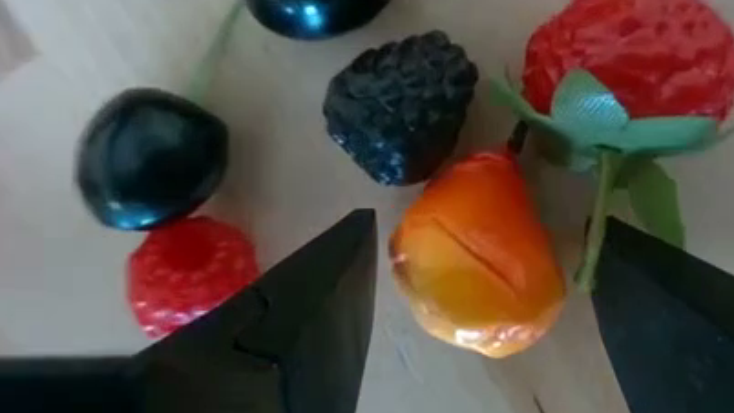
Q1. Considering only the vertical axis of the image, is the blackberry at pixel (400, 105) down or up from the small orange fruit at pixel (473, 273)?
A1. Up

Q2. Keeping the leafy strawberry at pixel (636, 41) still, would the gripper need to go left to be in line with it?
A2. No

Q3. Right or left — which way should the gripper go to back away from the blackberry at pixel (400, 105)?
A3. Right

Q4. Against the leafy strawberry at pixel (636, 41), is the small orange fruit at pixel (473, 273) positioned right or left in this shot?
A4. Left

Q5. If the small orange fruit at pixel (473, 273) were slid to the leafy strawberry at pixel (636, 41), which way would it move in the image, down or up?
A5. Up

